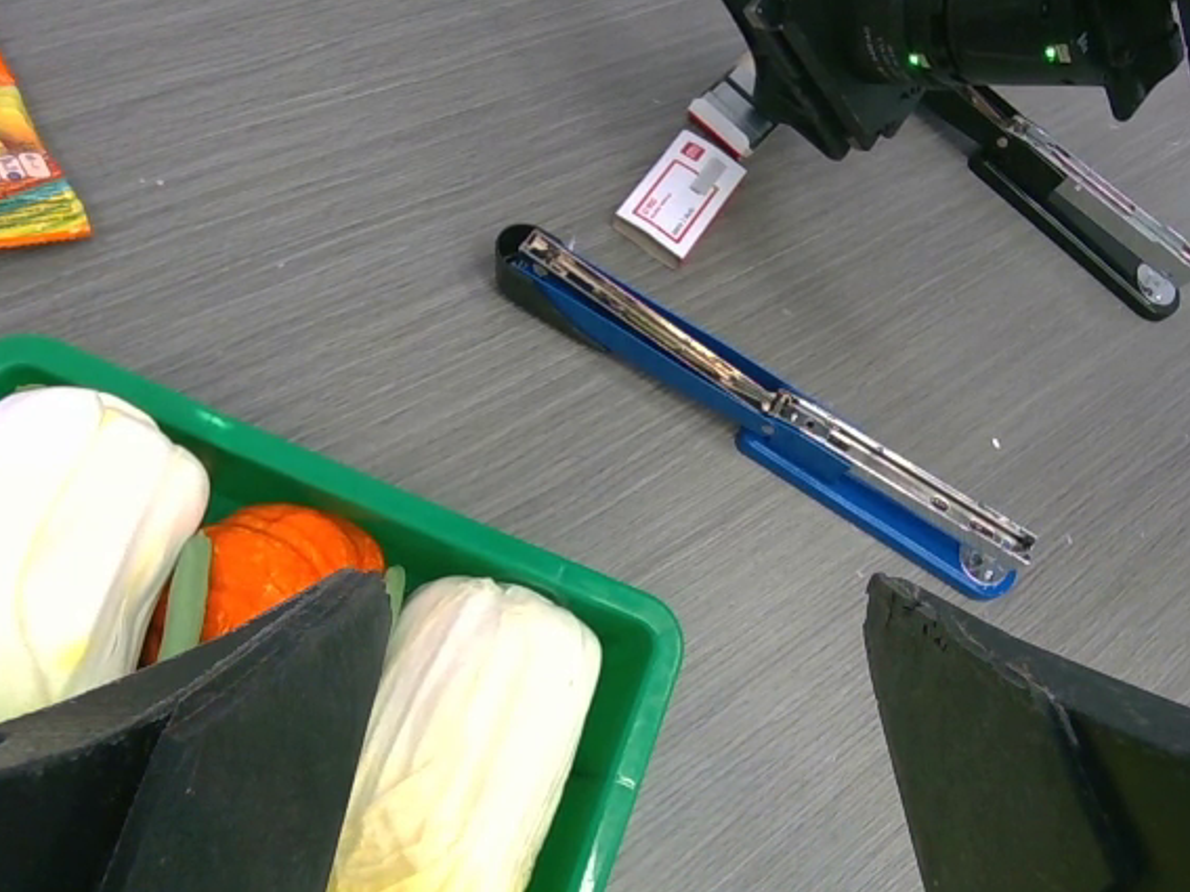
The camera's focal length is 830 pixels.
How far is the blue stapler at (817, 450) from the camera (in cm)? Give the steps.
Real span ≈ 28.3 cm
Opposite edges: (495, 249), (1015, 574)
Apparent span = sqrt((1015 - 495)^2 + (574 - 249)^2) = 613 px
Distance from the camera = focal length * real span / apparent span = 830 * 28.3 / 613 = 38.3 cm
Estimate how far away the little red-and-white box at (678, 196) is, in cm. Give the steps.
Real span ≈ 3.7 cm
Opposite edges: (649, 175), (710, 219)
Apparent span = sqrt((710 - 649)^2 + (219 - 175)^2) = 75 px
Distance from the camera = focal length * real span / apparent span = 830 * 3.7 / 75 = 40.9 cm
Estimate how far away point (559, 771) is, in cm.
25.9
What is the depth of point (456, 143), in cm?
39.1
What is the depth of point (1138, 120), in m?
0.543
